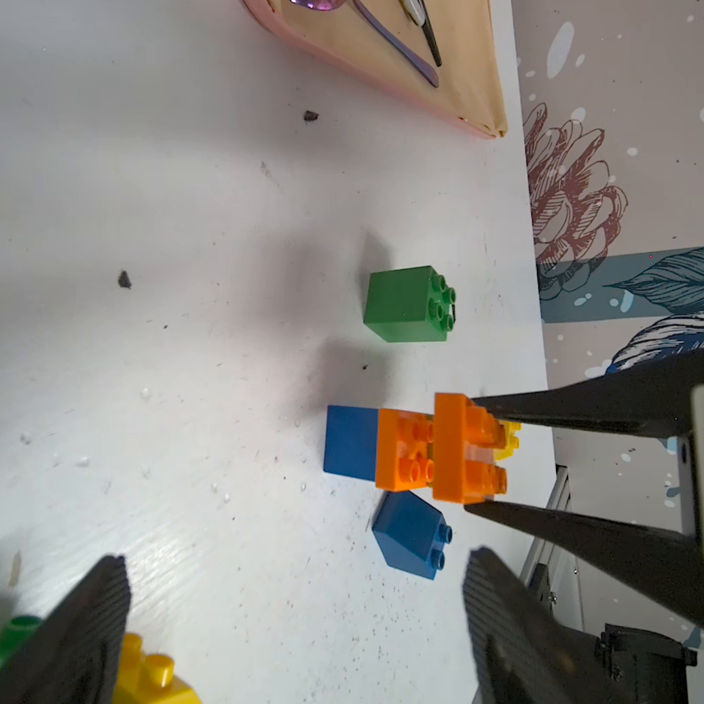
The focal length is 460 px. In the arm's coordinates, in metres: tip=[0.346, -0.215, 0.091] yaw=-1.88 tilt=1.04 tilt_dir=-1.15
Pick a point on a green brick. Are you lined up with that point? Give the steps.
Green brick: at (409, 296)
Going straight down, the gripper lands at: (100, 510)
Offset right in the picture: about 0.161 m
Offset up in the picture: about 0.081 m
Picture right, in the arm's axes = (cos(yaw), sin(yaw)) = (cos(-1.88), sin(-1.88)) = (-0.304, -0.953)
Picture up, in the arm's axes = (-sin(yaw), cos(yaw)) = (0.953, -0.304)
Move = offset right * picture right + offset up * picture up = 0.161 * (-0.304, -0.953) + 0.081 * (0.953, -0.304) = (0.028, -0.178) m
New position = tip + move = (0.346, -0.215) + (0.028, -0.178) = (0.374, -0.393) m
Distance to move = sqrt(0.028^2 + (-0.178)^2) = 0.180 m
Lined up (within 0.02 m)? 0.180 >= 0.02, so no
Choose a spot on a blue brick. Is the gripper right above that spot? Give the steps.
Blue brick: at (409, 528)
Going straight down, the gripper lands at: (100, 510)
Offset right in the picture: about 0.178 m
Offset up in the picture: about -0.042 m
Picture right, in the arm's axes = (cos(yaw), sin(yaw)) = (cos(-1.88), sin(-1.88)) = (-0.304, -0.953)
Picture up, in the arm's axes = (-sin(yaw), cos(yaw)) = (0.953, -0.304)
Move = offset right * picture right + offset up * picture up = 0.178 * (-0.304, -0.953) + (-0.042) * (0.953, -0.304) = (-0.094, -0.157) m
New position = tip + move = (0.346, -0.215) + (-0.094, -0.157) = (0.252, -0.372) m
Distance to move = sqrt((-0.094)^2 + (-0.157)^2) = 0.183 m
Lined up (within 0.02 m)? 0.183 >= 0.02, so no
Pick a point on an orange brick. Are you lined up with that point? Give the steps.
Orange brick: at (468, 432)
Going straight down, the gripper lands at: (100, 510)
Offset right in the picture: about 0.106 m
Offset up in the picture: about 0.018 m
Picture right, in the arm's axes = (cos(yaw), sin(yaw)) = (cos(-1.88), sin(-1.88)) = (-0.304, -0.953)
Picture up, in the arm's axes = (-sin(yaw), cos(yaw)) = (0.953, -0.304)
Move = offset right * picture right + offset up * picture up = 0.106 * (-0.304, -0.953) + 0.018 * (0.953, -0.304) = (-0.015, -0.106) m
New position = tip + move = (0.346, -0.215) + (-0.015, -0.106) = (0.331, -0.321) m
Distance to move = sqrt((-0.015)^2 + (-0.106)^2) = 0.107 m
Lined up (within 0.02 m)? 0.107 >= 0.02, so no
